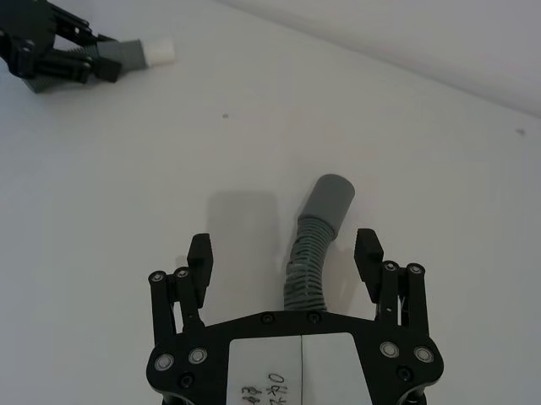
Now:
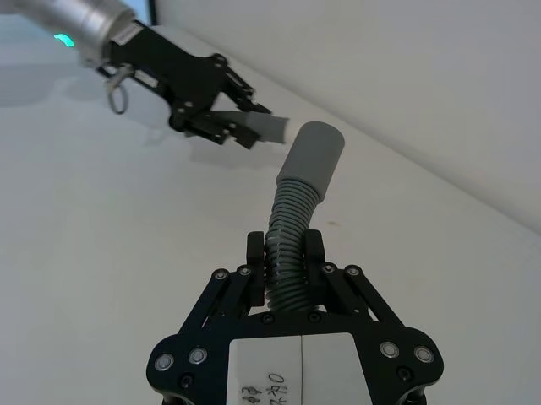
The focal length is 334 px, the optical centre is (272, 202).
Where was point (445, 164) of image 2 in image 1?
[333, 24]
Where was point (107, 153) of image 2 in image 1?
out of view
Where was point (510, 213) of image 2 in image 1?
[402, 63]
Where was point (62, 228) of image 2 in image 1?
out of view
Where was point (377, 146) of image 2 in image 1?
[258, 17]
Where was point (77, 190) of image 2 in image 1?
out of view
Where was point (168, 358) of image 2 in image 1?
on the gripper
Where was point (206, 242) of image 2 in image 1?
[75, 168]
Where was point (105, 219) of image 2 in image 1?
out of view
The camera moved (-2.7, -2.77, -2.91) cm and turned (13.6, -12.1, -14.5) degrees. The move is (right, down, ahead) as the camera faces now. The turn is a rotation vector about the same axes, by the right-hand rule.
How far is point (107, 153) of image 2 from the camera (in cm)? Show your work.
Match in image 1: out of view, so can't triangulate
Estimated depth: about 35.1 cm
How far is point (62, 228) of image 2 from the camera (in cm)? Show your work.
Match in image 1: out of view, so can't triangulate
Estimated depth: about 28.1 cm
